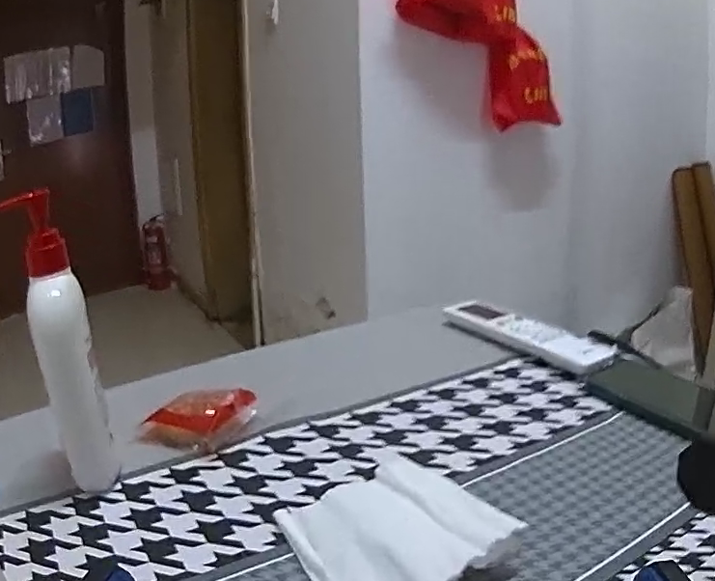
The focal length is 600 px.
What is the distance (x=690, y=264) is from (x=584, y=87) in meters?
0.88

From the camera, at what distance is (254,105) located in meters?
2.03

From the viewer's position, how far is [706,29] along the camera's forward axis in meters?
1.99

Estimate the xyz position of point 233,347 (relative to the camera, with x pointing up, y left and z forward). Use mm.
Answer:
(-252, 564, 2649)

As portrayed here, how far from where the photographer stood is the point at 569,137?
5.718 feet

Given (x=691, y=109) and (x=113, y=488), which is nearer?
(x=113, y=488)

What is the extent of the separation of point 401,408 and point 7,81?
3729 mm

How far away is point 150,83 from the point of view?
3.54 m

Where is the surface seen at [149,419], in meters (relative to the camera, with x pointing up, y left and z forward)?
(-0.093, 0.159, 0.424)

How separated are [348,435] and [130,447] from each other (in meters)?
0.17

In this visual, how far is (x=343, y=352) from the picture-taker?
568mm

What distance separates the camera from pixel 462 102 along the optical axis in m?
1.52

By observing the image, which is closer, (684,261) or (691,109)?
(691,109)

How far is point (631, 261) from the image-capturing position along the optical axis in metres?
2.04

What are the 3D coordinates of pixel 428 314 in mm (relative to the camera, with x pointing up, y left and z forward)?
(-26, -80, 669)

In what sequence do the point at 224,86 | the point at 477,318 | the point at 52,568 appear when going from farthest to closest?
the point at 224,86 → the point at 477,318 → the point at 52,568

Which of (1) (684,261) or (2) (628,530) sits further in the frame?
(1) (684,261)

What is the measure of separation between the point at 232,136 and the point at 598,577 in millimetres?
2740

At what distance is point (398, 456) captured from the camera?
1.201 ft

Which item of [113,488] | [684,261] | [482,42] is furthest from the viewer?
[684,261]

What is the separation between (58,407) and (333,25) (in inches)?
53.38

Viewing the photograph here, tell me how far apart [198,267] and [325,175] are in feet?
5.44

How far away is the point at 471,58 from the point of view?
4.923 ft
